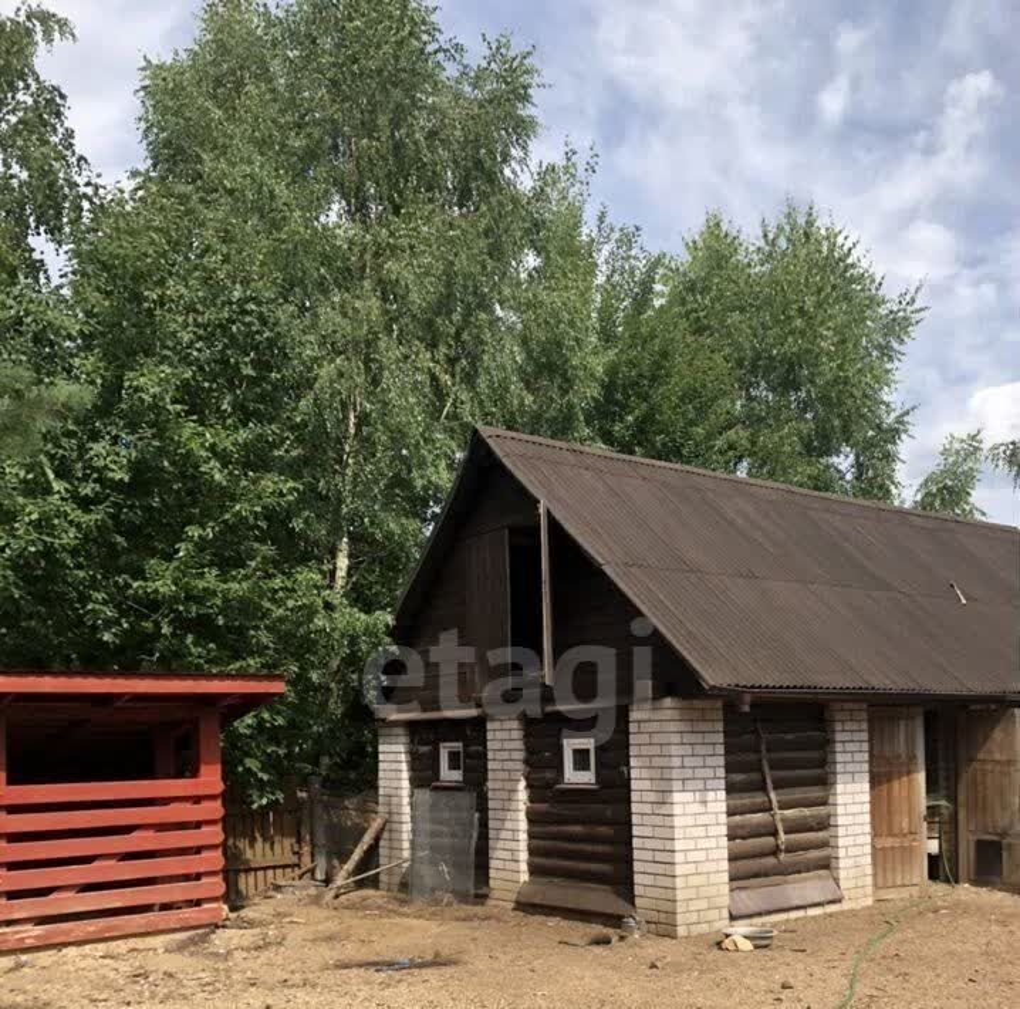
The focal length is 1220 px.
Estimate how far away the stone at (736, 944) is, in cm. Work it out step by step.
Edges: (718, 943), (752, 943)
Actual size ~ 32.0 cm
Size in pixels = 752 - 718 = 34 px
Distance = focal length * actual size / size in pixels = 1220 * 32.0 / 34 = 1148.2 cm
